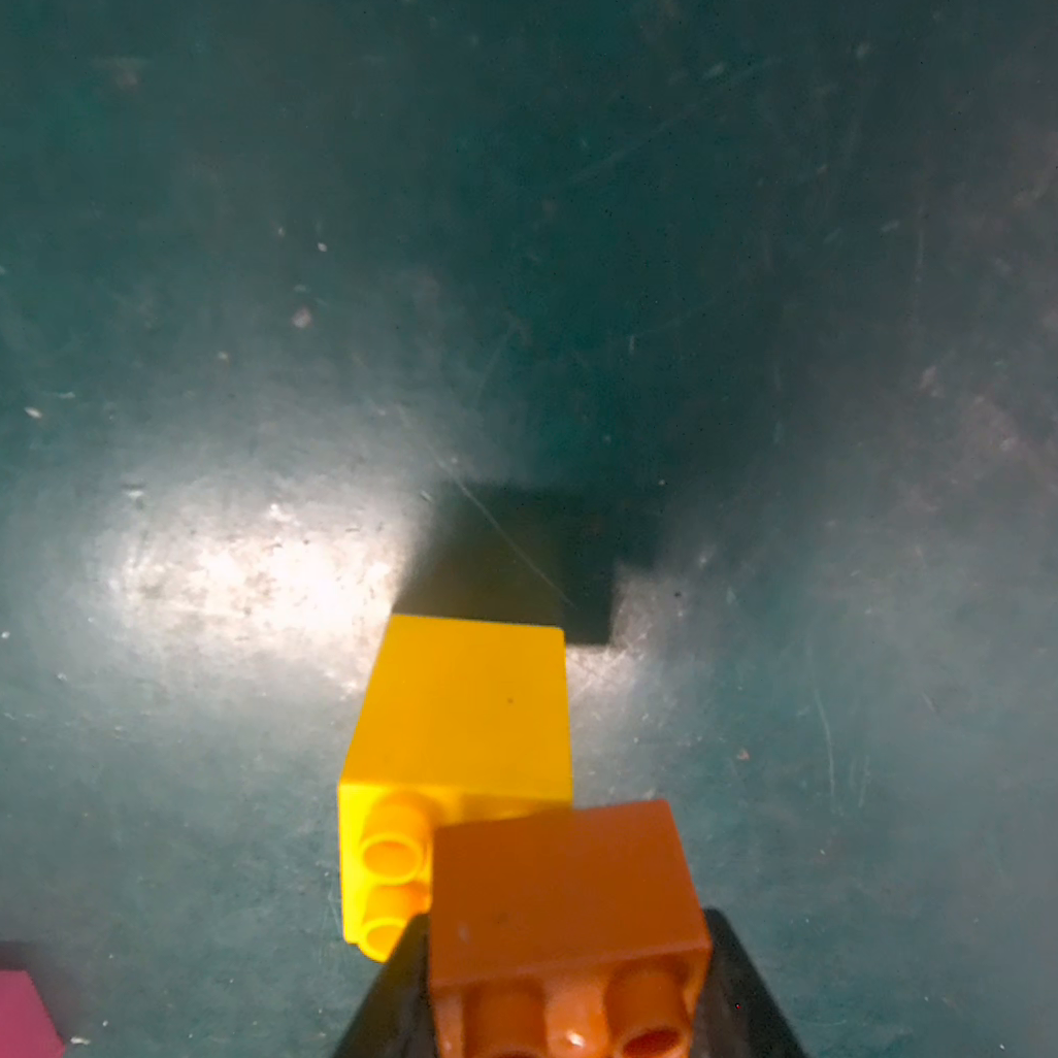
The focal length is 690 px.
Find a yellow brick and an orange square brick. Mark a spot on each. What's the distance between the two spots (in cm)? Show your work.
Yellow brick: at (461, 734), depth ≈ 10.1 cm
Orange square brick: at (570, 945), depth ≈ 7.1 cm
Offset across the image ≈ 2.0 cm
Depth offset = 10.1 - 7.1 = 3.0 cm
Straight-line distance = sqrt(offset across the image^2 + depth offset^2) = sqrt(2.0^2 + 3.0^2) = 3.6 cm
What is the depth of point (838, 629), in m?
0.13
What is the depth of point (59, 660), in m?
0.13
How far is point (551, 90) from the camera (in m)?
0.09
